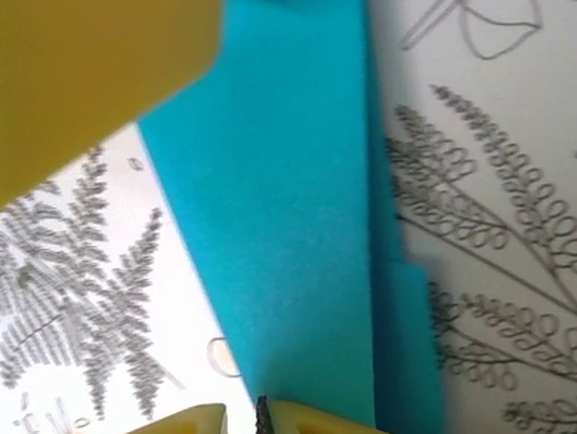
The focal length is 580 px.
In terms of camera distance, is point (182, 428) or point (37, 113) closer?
point (37, 113)

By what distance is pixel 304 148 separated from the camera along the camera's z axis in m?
0.085

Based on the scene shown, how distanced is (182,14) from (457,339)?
5.6cm

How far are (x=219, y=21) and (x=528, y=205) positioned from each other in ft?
0.143

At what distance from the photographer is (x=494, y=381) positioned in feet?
0.263

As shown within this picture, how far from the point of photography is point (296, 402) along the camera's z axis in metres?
0.093

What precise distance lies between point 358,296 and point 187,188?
35 millimetres

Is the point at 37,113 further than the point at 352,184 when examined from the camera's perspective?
No

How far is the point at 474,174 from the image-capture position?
7.5cm

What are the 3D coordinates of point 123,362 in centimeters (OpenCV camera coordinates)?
(-3.7, 3.3, 12.8)

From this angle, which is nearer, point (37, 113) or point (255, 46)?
point (37, 113)

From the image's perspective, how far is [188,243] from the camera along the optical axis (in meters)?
0.102

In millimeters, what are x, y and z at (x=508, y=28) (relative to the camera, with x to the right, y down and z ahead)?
(26, -22, 69)

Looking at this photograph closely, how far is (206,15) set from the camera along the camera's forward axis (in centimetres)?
6.6

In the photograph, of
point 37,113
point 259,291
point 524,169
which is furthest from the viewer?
point 259,291

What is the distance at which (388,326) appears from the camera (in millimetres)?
84

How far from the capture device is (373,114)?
0.265 feet

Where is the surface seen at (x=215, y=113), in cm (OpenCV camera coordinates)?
(-1.2, -1.7, 9.2)

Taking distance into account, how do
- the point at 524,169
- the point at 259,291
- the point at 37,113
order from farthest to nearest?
1. the point at 259,291
2. the point at 524,169
3. the point at 37,113

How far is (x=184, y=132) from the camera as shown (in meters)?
0.096

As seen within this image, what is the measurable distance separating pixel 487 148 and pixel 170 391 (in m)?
0.082

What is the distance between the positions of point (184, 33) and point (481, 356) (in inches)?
2.24

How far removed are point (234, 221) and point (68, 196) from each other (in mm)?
51
